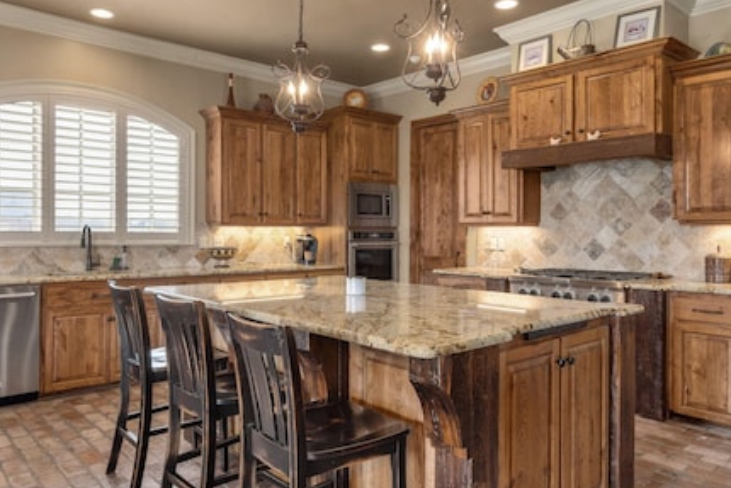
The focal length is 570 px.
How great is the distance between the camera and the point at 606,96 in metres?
4.24

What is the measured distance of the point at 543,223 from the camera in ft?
17.3

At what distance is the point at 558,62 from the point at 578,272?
1715mm

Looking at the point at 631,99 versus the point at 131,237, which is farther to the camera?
the point at 131,237

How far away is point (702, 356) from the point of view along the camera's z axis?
147 inches

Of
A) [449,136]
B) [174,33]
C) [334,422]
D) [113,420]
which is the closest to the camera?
[334,422]

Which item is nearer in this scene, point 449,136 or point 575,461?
point 575,461

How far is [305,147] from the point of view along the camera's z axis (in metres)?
6.21

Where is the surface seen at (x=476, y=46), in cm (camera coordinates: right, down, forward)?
(109, -194, 555)

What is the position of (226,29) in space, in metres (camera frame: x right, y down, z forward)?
(-1.24, -1.91, 4.99)

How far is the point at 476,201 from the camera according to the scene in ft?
17.8

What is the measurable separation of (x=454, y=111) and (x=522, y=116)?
0.99 metres

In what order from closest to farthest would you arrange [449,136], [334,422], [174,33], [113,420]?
[334,422] < [113,420] < [174,33] < [449,136]

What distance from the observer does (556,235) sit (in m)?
5.17

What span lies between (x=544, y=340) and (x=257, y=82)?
15.8 ft

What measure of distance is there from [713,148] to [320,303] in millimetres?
3041

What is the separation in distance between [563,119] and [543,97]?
277 mm

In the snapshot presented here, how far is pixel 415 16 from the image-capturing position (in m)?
4.65

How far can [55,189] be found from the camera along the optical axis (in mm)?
4752

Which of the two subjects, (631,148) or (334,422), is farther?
(631,148)

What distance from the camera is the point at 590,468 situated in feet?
8.10

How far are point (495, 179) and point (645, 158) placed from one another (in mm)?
1289

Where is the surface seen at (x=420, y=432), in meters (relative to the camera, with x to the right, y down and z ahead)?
(0.20, 0.69, 2.10)
